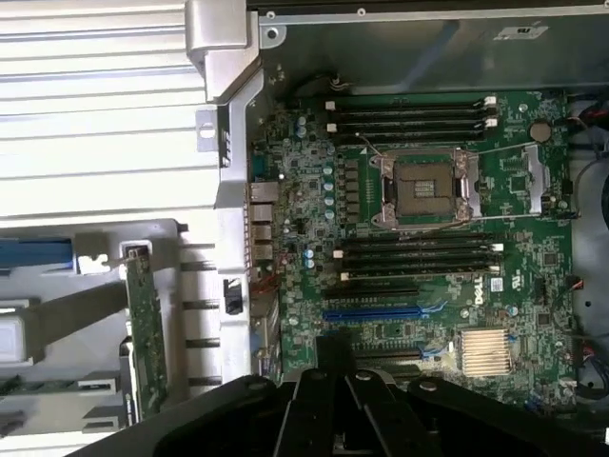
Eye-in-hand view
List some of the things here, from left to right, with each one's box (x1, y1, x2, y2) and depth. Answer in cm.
blue plastic part: [0, 238, 73, 269]; 27.0 cm
green circuit board: [125, 246, 167, 421]; 32.0 cm
green circuit board: [250, 91, 576, 407]; 35.4 cm
green computer motherboard: [250, 91, 576, 407]; 35.3 cm
blue plastic part: [251, 155, 266, 179]; 35.0 cm
black RAM slot: [323, 287, 419, 300]; 35.1 cm
blue plastic part: [323, 306, 423, 322]; 35.3 cm
black RAM slot: [329, 110, 496, 125]; 35.1 cm
black RAM slot: [332, 99, 485, 116]; 34.4 cm
black RAM slot: [333, 130, 485, 147]; 35.2 cm
black RAM slot: [336, 120, 485, 138]; 35.1 cm
black RAM slot: [340, 256, 497, 273]; 35.3 cm
black RAM slot: [341, 252, 497, 270]; 35.4 cm
black RAM slot: [342, 231, 497, 247]; 35.2 cm
black RAM slot: [344, 242, 489, 258]; 35.3 cm
black RAM slot: [348, 264, 491, 281]; 34.9 cm
black RAM slot: [354, 348, 422, 362]; 35.5 cm
silver heat sink: [462, 328, 511, 377]; 35.2 cm

